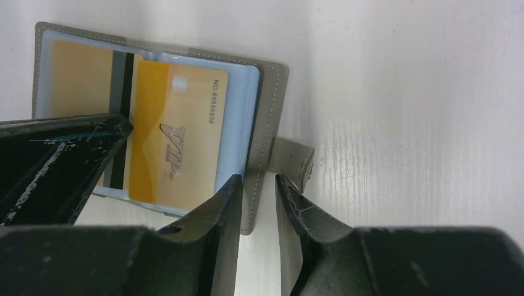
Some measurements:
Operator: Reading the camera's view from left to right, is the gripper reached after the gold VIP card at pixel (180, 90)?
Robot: yes
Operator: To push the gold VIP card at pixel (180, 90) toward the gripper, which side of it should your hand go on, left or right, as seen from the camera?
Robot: left
